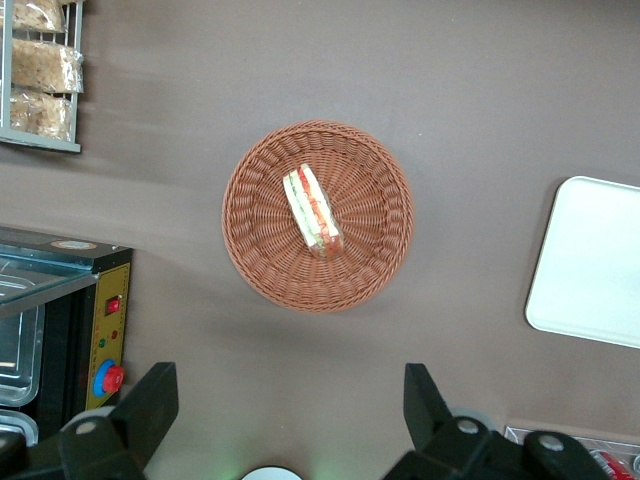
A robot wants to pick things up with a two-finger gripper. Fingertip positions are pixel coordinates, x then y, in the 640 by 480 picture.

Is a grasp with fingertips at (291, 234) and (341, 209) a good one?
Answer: Yes

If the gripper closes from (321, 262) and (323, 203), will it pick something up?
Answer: No

